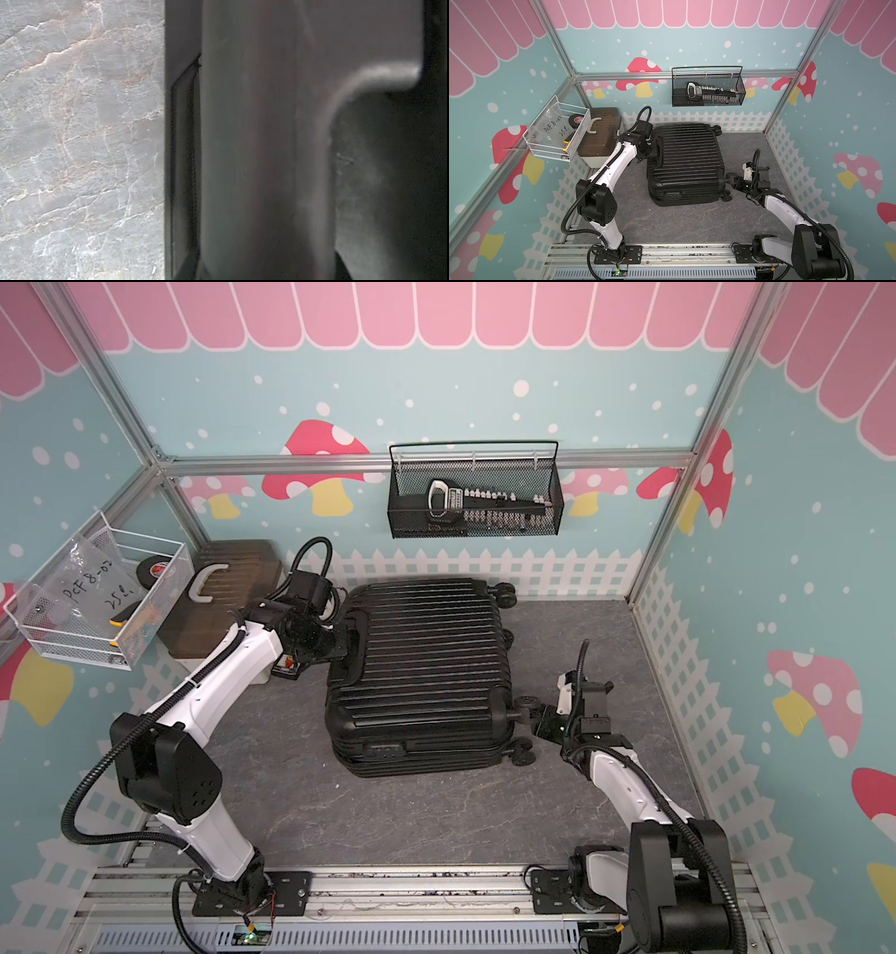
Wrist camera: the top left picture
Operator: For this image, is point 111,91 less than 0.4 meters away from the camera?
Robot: Yes
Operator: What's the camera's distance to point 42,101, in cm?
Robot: ~26.1 centimeters
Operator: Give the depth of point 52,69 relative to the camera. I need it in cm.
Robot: ~25.7 centimeters
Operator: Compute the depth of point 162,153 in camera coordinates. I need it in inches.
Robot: ~10.8 inches
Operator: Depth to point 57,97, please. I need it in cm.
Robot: ~26.1 centimeters
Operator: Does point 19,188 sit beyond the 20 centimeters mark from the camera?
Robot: Yes
